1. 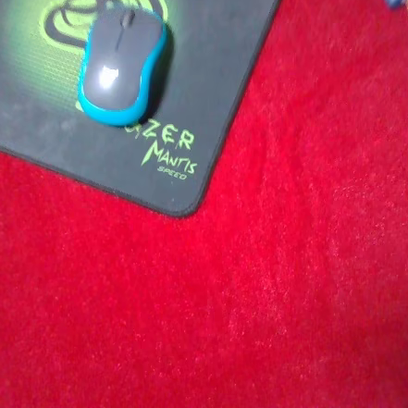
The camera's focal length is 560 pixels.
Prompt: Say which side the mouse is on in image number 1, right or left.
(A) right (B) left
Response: B

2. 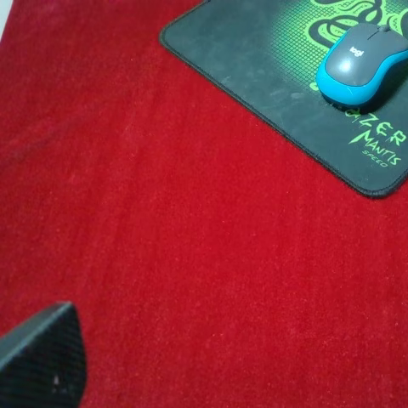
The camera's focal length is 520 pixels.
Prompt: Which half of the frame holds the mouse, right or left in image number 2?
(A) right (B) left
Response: A

